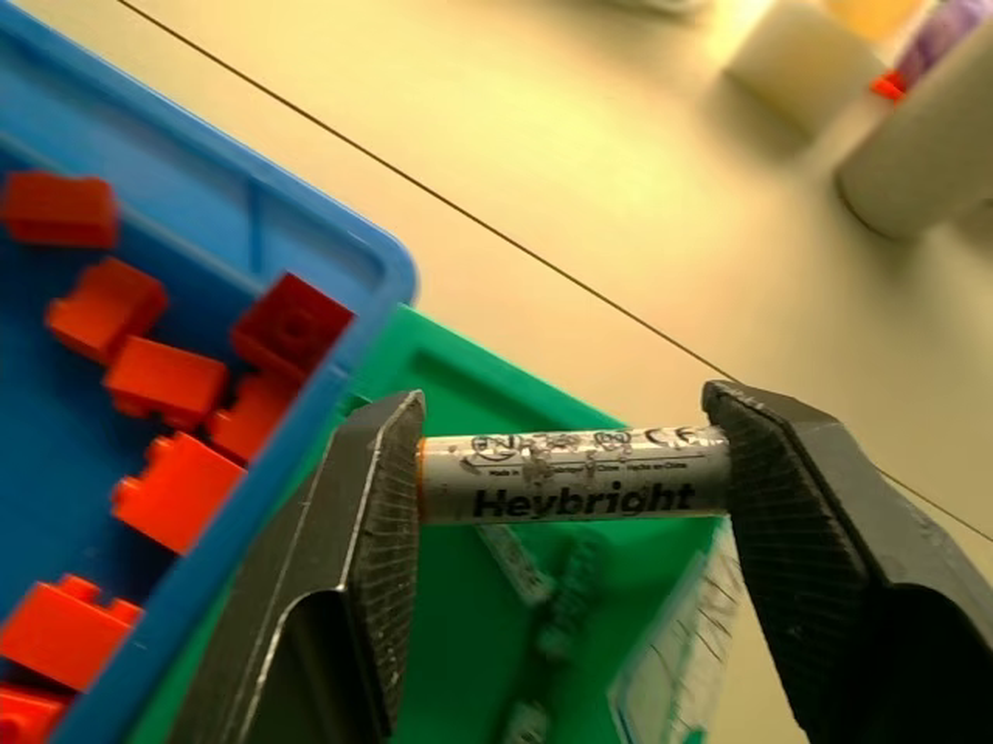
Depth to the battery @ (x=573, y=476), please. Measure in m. 0.094
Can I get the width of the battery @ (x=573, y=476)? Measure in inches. 0.5
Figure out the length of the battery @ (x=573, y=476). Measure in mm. 47
